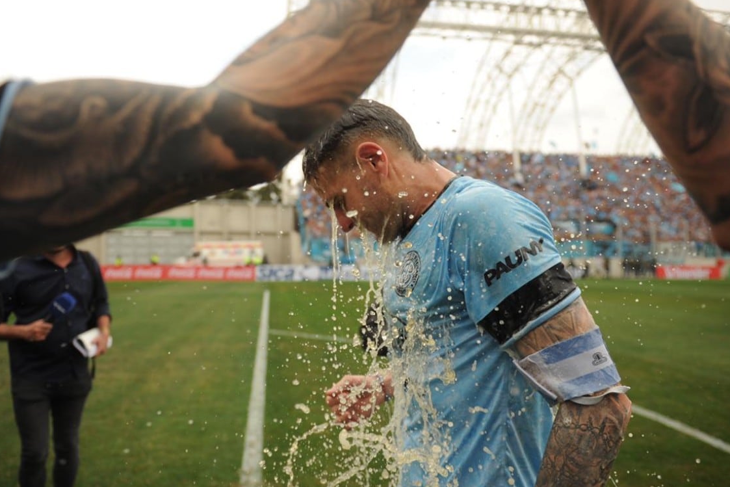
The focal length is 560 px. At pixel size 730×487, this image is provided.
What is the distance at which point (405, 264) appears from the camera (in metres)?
2.09

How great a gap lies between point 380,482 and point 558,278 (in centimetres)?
406

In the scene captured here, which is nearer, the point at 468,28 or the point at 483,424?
the point at 483,424

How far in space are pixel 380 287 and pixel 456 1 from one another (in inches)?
923

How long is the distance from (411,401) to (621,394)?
88cm

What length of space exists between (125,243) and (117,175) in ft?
160

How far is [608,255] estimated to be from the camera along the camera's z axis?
31.7 meters

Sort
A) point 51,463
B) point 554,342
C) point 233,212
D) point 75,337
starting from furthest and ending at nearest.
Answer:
point 233,212 → point 51,463 → point 75,337 → point 554,342

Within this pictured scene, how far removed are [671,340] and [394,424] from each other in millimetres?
11994

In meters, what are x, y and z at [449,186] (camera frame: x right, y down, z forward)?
(0.31, -0.21, 2.07)

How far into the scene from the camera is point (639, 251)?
32.3m

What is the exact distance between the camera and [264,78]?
845 millimetres

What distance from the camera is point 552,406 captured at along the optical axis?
5.88 feet

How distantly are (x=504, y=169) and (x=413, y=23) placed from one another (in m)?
1.79

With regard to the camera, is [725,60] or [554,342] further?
[554,342]

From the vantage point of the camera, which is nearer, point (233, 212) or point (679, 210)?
point (679, 210)

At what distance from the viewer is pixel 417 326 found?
204 centimetres

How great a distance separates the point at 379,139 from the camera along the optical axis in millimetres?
2142

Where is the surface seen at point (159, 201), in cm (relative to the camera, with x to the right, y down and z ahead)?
(-31, -6, 83)

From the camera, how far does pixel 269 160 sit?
0.85 meters

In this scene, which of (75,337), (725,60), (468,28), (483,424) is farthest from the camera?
(468,28)

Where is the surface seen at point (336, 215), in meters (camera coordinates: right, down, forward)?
(-0.12, -0.11, 2.30)

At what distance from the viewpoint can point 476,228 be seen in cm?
168
